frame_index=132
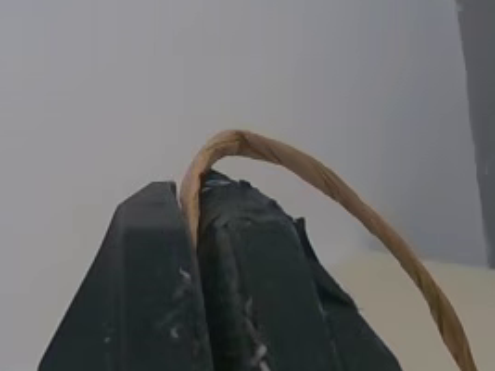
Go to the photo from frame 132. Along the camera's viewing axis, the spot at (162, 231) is 0.08 m out.
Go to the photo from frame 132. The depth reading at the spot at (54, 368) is 0.06 m.
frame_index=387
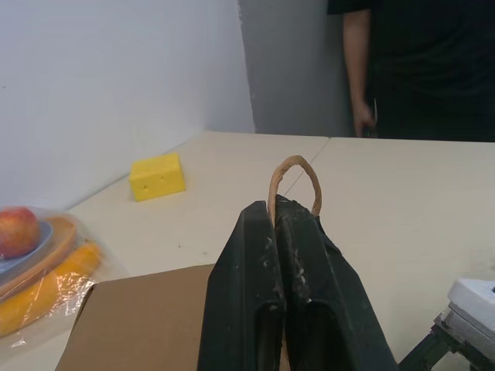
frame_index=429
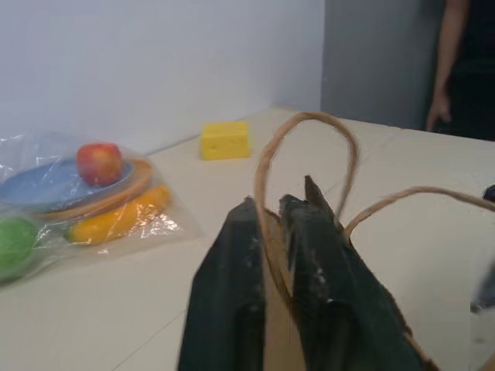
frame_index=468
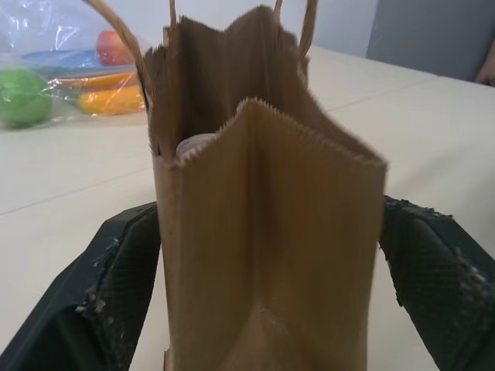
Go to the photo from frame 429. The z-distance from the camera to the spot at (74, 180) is 0.47 m.
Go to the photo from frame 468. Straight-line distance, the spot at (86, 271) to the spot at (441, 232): 0.07 m.
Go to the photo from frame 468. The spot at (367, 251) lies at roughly 0.08 m from the camera.
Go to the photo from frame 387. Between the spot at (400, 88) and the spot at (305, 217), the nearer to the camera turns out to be the spot at (305, 217).
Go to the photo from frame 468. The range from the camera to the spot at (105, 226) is 0.07 m.
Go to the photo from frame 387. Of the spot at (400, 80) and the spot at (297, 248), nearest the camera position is the spot at (297, 248).
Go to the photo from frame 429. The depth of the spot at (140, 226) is 0.43 m.
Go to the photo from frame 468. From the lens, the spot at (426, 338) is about 0.07 m away.
